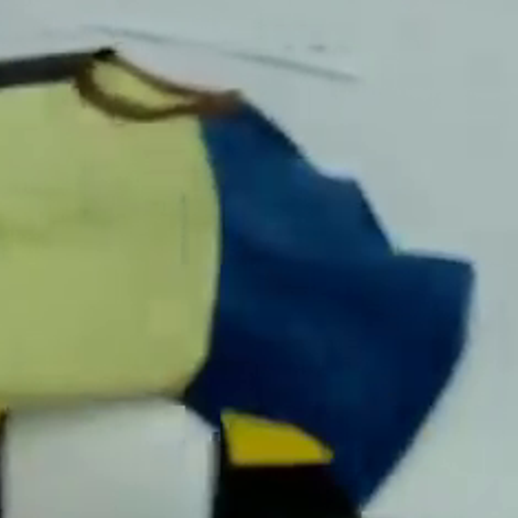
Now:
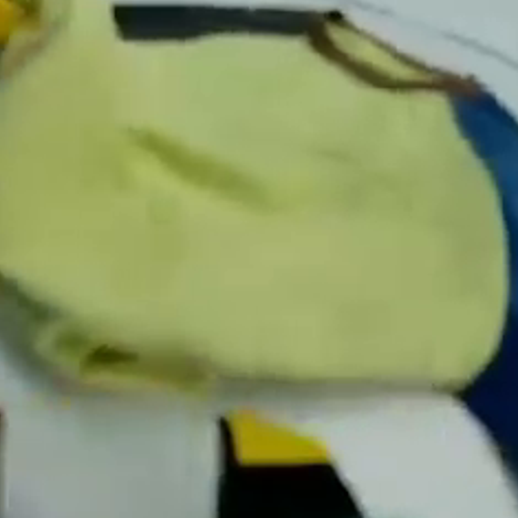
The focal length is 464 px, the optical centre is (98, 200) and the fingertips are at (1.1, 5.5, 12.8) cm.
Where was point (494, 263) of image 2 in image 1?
[206, 272]
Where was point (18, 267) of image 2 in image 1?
out of view
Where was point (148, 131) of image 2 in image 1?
out of view
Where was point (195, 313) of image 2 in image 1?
out of view
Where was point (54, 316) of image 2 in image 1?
out of view
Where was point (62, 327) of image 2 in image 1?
out of view
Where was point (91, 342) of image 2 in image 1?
out of view
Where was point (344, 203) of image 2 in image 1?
[78, 235]
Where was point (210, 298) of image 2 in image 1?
out of view
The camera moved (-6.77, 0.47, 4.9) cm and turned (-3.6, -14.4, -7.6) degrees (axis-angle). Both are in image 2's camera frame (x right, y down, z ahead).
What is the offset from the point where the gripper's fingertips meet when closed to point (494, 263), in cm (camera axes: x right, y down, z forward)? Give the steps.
Same point in image 1: (206, 272)
Lens distortion: too large to triangulate
Depth by eye: about 13.6 cm
Right of the camera: about 16.1 cm
Down from the camera: about 2.6 cm
From the fingertips = (right, down, depth) - fingertips = (16.1, 2.6, 13.6) - (1.1, 5.5, 12.8) = (15.0, -2.9, 0.8) cm
Between the fingers? no
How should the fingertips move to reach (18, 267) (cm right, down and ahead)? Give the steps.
Same point in image 1: out of view, so can't triangulate
Depth by eye: about 17.3 cm
Right of the camera = (x - centre x) * depth / focal length = (18 - 98) * 17.3 / 464 = -3.0 cm
Down from the camera = (y - centre y) * depth / focal length = (267 - 200) * 17.3 / 464 = 2.5 cm
From the fingertips = (right, down, depth) - fingertips = (-3.0, 2.5, 17.3) - (1.1, 5.5, 12.8) = (-4.1, -3.0, 4.5) cm
Between the fingers? no
